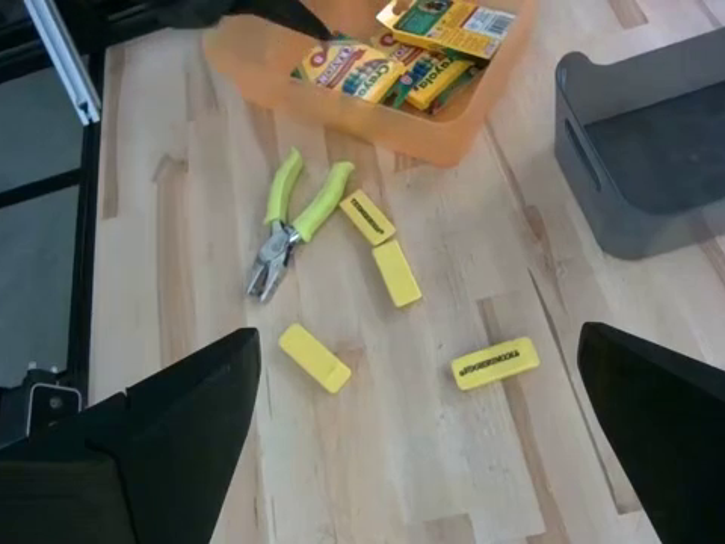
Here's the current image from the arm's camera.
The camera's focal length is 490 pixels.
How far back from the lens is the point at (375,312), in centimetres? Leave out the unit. 37.3
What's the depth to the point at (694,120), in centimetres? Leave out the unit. 37.1
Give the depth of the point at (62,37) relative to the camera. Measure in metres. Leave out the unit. 0.500
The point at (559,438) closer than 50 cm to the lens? Yes.
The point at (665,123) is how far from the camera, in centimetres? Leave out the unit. 37.5
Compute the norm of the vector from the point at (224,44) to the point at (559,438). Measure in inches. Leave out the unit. 18.1
